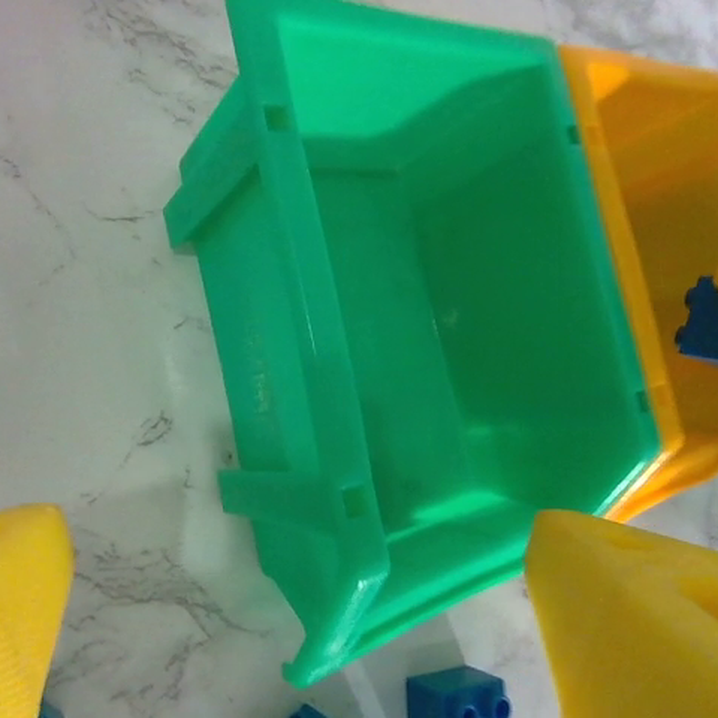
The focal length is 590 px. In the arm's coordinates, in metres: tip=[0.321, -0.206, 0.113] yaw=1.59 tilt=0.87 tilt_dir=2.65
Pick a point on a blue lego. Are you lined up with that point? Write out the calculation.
Blue lego: at (465, 691)
Where the gripper would land if lowered straight down: (136, 510)
Offset right in the picture ≈ 0.117 m
Offset up in the picture ≈ -0.062 m
Picture right, in the arm's axes = (cos(yaw), sin(yaw)) = (cos(1.59), sin(1.59)) = (-0.019, 1.000)
Picture up, in the arm's axes = (-sin(yaw), cos(yaw)) = (-1.000, -0.019)
Move = offset right * picture right + offset up * picture up = 0.117 * (-0.019, 1.000) + (-0.062) * (-1.000, -0.019) = (0.060, 0.118) m
Goal = tip + move = (0.321, -0.206) + (0.060, 0.118) = (0.381, -0.088) m
Length of the move = sqrt(0.060^2 + 0.118^2) = 0.132 m
Lined up (within 0.02 m)? 0.132 >= 0.02, so no
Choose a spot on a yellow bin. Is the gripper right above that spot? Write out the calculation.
Yellow bin: at (678, 187)
Where the gripper would land if lowered straight down: (136, 510)
Offset right in the picture ≈ 0.228 m
Offset up in the picture ≈ 0.147 m
Picture right, in the arm's axes = (cos(yaw), sin(yaw)) = (cos(1.59), sin(1.59)) = (-0.019, 1.000)
Picture up, in the arm's axes = (-sin(yaw), cos(yaw)) = (-1.000, -0.019)
Move = offset right * picture right + offset up * picture up = 0.228 * (-0.019, 1.000) + 0.147 * (-1.000, -0.019) = (-0.151, 0.225) m
Goal = tip + move = (0.321, -0.206) + (-0.151, 0.225) = (0.170, 0.019) m
Length of the move = sqrt((-0.151)^2 + 0.225^2) = 0.271 m
Lined up (within 0.02 m)? 0.271 >= 0.02, so no
